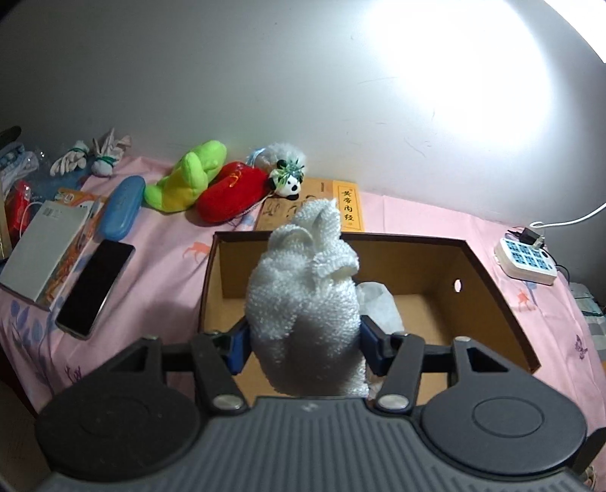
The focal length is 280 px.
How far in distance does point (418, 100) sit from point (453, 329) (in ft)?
1.39

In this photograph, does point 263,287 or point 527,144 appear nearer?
point 263,287

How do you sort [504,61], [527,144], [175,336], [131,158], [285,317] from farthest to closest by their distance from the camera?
[131,158], [527,144], [504,61], [175,336], [285,317]

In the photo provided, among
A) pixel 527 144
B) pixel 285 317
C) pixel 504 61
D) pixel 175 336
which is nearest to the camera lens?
pixel 285 317

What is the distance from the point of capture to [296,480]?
39 mm

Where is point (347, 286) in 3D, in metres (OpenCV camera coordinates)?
(0.016, 0.016, 0.130)

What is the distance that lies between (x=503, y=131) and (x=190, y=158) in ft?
2.09

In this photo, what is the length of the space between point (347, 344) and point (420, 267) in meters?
0.28

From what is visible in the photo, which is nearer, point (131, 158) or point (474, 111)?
point (474, 111)

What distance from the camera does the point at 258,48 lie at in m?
0.42

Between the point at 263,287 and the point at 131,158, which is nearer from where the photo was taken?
the point at 263,287

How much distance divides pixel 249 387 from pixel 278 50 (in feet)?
1.78

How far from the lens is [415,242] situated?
1.097ft

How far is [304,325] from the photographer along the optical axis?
0.12m

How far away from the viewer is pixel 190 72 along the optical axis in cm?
44.8

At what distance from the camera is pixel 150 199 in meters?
0.45

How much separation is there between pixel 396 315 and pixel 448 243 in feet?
0.43

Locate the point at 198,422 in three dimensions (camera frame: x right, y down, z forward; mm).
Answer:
(-26, 39, 51)

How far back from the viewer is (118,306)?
31.0 centimetres

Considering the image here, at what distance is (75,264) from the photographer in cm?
33.5

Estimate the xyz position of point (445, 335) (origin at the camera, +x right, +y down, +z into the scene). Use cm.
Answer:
(18.8, 12.0, 35.5)

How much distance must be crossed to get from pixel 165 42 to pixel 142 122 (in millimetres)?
195

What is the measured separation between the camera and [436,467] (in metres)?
0.04
